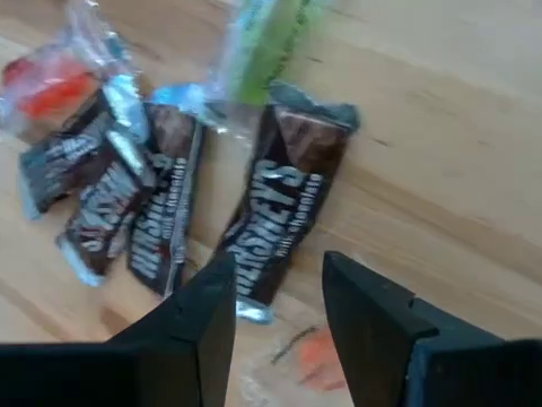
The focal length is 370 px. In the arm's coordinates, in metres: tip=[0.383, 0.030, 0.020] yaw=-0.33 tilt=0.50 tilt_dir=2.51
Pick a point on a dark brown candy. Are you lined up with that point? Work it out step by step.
Dark brown candy: pixel (306, 129)
Going straight down, the gripper lands at: (305, 247)
Offset right in the picture ≈ 0.000 m
Offset up in the picture ≈ 0.040 m
Picture right, in the arm's axes = (cos(yaw), sin(yaw)) = (cos(-0.33), sin(-0.33)) = (0.946, -0.324)
Picture up, in the arm's axes = (-sin(yaw), cos(yaw)) = (0.324, 0.946)
Move = offset right × picture right + offset up × picture up = 0.000 × (0.946, -0.324) + 0.040 × (0.324, 0.946) = (0.013, 0.038) m
Goal = tip + move = (0.383, 0.030) + (0.013, 0.038) = (0.396, 0.068) m
Length of the move = √(0.013² + 0.038²) = 0.040 m
Lined up (within 0.02 m)? 0.040 ≥ 0.02, so no
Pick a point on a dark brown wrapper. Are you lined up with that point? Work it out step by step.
Dark brown wrapper: pixel (93, 237)
Going straight down, the gripper lands at: (305, 247)
Offset right in the picture ≈ -0.092 m
Offset up in the picture ≈ -0.007 m (as if seen from straight overhead; perspective puts the point's pixel above the landing spot)
Picture right, in the arm's axes = (cos(yaw), sin(yaw)) = (cos(-0.33), sin(-0.33)) = (0.946, -0.324)
Picture up, in the arm's axes = (-sin(yaw), cos(yaw)) = (0.324, 0.946)
Move = offset right × picture right + offset up × picture up = -0.092 × (0.946, -0.324) + (-0.007) × (0.324, 0.946) = (-0.089, 0.023) m
Goal = tip + move = (0.383, 0.030) + (-0.089, 0.023) = (0.294, 0.053) m
Length of the move = √((-0.089)² + 0.023²) = 0.092 m
Lined up (within 0.02 m)? 0.092 ≥ 0.02, so no
